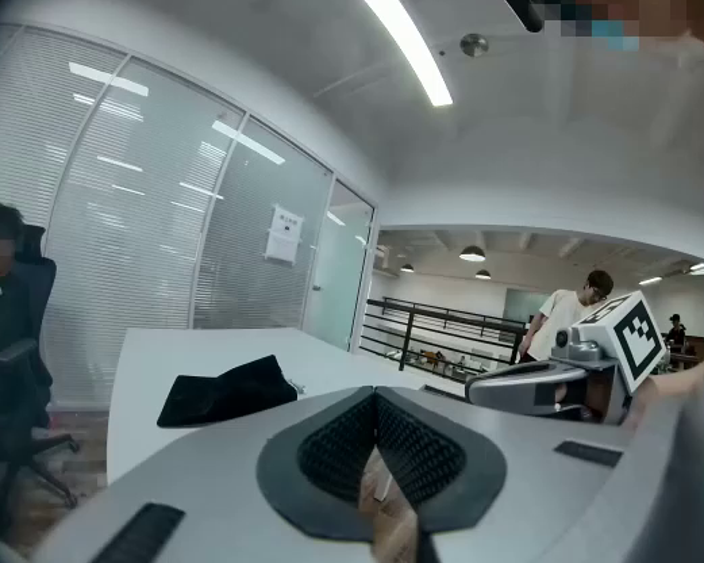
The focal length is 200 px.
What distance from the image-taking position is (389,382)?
2.464 ft

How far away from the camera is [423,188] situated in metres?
2.75

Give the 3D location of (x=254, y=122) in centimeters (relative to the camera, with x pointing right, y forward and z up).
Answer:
(-87.4, 145.6, 136.5)

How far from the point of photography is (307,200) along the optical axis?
2.02m

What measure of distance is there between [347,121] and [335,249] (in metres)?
1.72

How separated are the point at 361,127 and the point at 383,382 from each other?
10.170 ft

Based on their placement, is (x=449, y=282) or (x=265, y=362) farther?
(x=449, y=282)

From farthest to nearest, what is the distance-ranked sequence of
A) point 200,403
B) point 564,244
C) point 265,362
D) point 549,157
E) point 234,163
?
point 564,244, point 549,157, point 234,163, point 265,362, point 200,403

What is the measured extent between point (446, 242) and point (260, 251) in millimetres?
4626

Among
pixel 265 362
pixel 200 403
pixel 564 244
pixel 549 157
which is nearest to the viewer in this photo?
pixel 200 403

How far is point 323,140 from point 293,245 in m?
1.28

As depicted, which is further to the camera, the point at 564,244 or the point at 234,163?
the point at 564,244

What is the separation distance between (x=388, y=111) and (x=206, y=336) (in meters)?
3.46

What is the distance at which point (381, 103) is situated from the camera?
2.40 metres

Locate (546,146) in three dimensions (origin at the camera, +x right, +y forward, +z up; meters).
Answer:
(2.419, 1.643, 1.769)

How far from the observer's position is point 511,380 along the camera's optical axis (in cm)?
12.4

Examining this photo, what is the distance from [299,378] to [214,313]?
1.17 metres

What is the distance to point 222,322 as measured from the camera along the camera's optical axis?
1.50 meters

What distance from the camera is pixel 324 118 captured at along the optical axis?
203.2 cm

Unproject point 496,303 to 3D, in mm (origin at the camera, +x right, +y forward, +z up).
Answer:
(3808, 4604, -590)

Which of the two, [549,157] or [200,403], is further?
[549,157]

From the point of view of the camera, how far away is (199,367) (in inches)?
23.13

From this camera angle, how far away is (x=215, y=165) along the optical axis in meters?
1.32
